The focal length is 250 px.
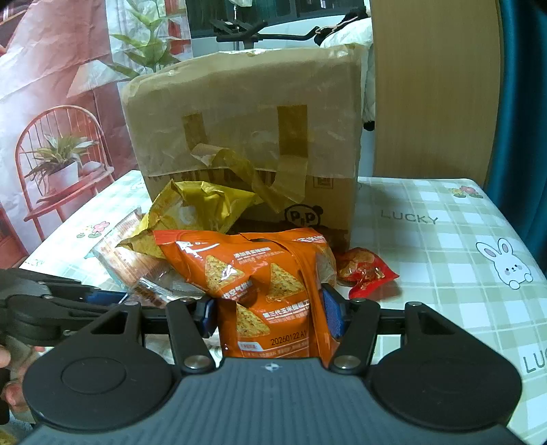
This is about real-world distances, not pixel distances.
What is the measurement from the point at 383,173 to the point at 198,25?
5.308ft

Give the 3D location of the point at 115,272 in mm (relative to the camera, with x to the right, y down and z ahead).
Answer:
(-185, 56, 258)

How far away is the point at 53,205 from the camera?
762 mm

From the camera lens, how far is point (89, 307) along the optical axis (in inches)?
5.52

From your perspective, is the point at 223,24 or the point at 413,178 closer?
the point at 413,178

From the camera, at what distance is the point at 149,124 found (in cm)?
27.6

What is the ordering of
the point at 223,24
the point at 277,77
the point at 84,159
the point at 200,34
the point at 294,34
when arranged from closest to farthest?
the point at 277,77 → the point at 84,159 → the point at 223,24 → the point at 294,34 → the point at 200,34

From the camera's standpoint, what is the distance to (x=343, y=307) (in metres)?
0.093

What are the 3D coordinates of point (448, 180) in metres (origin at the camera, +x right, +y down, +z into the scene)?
(0.363, -0.091, 0.426)

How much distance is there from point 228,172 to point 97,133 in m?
0.911

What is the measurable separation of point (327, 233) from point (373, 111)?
61.8 centimetres

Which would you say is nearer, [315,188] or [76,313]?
[76,313]

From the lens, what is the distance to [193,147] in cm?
27.6

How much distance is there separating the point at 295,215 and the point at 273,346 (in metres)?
0.193

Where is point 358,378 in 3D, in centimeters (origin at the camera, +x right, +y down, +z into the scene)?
(2.1, 3.6, 5.0)

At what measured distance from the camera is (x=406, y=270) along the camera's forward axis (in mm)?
261

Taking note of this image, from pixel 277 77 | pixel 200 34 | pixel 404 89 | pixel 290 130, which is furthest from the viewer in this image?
pixel 200 34

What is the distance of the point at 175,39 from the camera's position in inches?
34.56

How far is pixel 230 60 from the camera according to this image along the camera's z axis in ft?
0.661

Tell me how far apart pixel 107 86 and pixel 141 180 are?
22.90 inches

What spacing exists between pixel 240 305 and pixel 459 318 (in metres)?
0.228

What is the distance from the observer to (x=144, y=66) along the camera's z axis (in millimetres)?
844

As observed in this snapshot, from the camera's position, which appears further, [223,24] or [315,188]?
[223,24]
